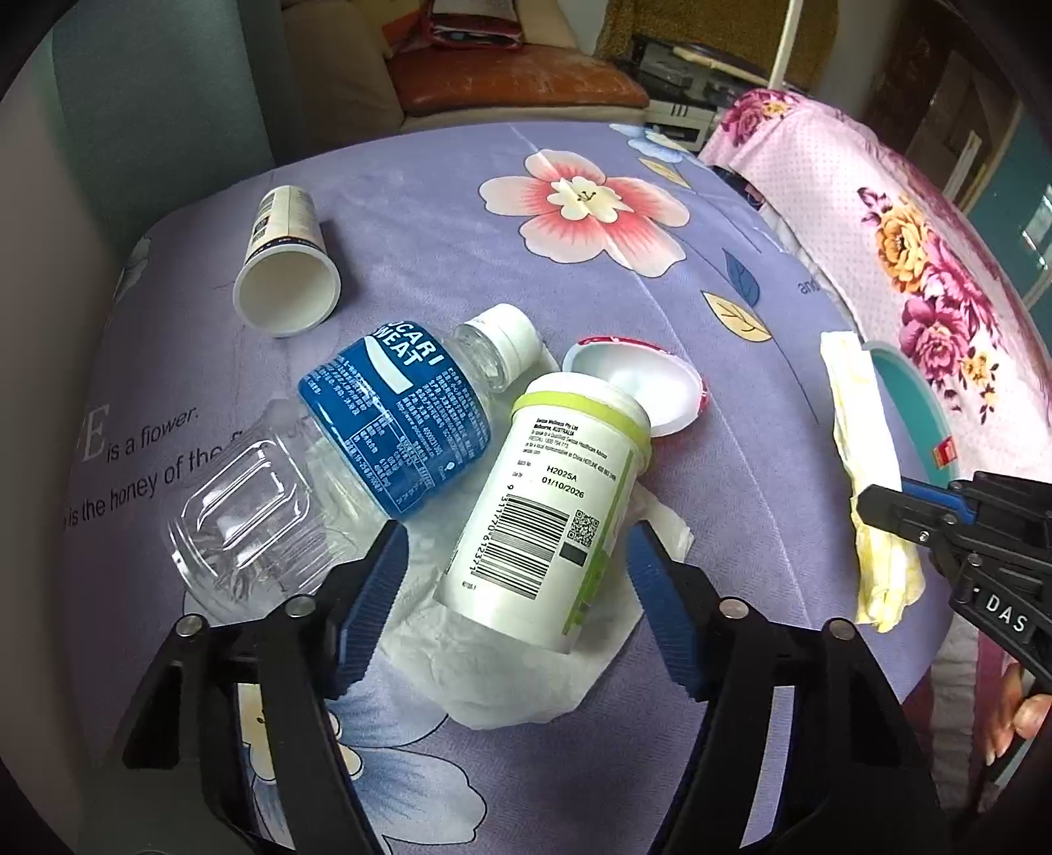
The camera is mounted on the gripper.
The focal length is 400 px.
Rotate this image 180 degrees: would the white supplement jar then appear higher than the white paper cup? yes
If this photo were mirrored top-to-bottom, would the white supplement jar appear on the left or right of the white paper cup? right
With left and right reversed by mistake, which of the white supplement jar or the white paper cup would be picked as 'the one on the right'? the white paper cup
